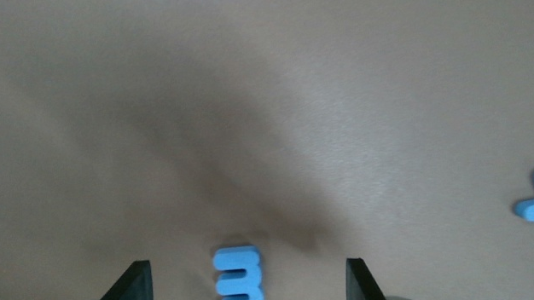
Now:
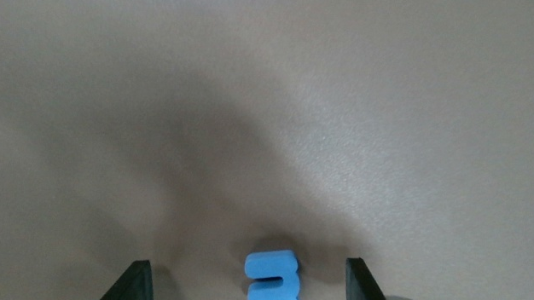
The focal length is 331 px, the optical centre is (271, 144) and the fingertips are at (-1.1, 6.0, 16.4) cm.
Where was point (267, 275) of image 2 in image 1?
[233, 267]
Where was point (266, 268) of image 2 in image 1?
[232, 262]
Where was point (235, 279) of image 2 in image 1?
[207, 269]
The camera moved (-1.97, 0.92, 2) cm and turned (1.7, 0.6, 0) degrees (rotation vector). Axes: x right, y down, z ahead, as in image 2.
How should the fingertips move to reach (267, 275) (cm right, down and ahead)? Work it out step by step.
Match in image 1: (233, 267)
Lens distortion: small
With the camera's turn undone = (233, 267) rotated by (-1.7, -0.6, 0) degrees = (229, 278)
Parallax in x = 229 − 267 = -38 px
Pixels from centre = 229 − 271 = -42 px
Depth = (focal length × move right − pixels from centre × move ahead) ÷ parallax = (331 × (-1.97) − (-42) × 2) ÷ (-38) = (-652.07 − (-84)) ÷ (-38) = -568.07 ÷ (-38) = 14.9 cm
Right of the camera = (x − centre x) × depth ÷ focal length = (267 − 271) × 14.9 ÷ 331 = -0.2 cm
Down from the camera = (y − centre y) × depth ÷ focal length = (275 − 144) × 14.9 ÷ 331 = 5.9 cm
From the fingertips = (right, down, depth) − fingertips = (-0.2, 5.9, 14.9) − (-1.1, 6.0, 16.4) = (0.9, -0.1, -1.5) cm
Between the fingers? yes
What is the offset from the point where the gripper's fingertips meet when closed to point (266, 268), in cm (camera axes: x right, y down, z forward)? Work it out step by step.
Match in image 1: (232, 262)
Lens distortion: small
With the camera's turn undone = (232, 262) rotated by (-1.7, -0.6, 0) degrees = (228, 273)
Parallax in x = 228 − 266 = -38 px
Pixels from centre = 228 − 271 = -43 px
Depth = (focal length × move right − pixels from centre × move ahead) ÷ parallax = (331 × (-1.97) − (-43) × 2) ÷ (-38) = (-652.07 − (-86)) ÷ (-38) = -566.07 ÷ (-38) = 14.9 cm
Right of the camera = (x − centre x) × depth ÷ focal length = (266 − 271) × 14.9 ÷ 331 = -0.2 cm
Down from the camera = (y − centre y) × depth ÷ focal length = (268 − 144) × 14.9 ÷ 331 = 5.6 cm
From the fingertips = (right, down, depth) − fingertips = (-0.2, 5.6, 14.9) − (-1.1, 6.0, 16.4) = (0.9, -0.4, -1.5) cm
Between the fingers? yes
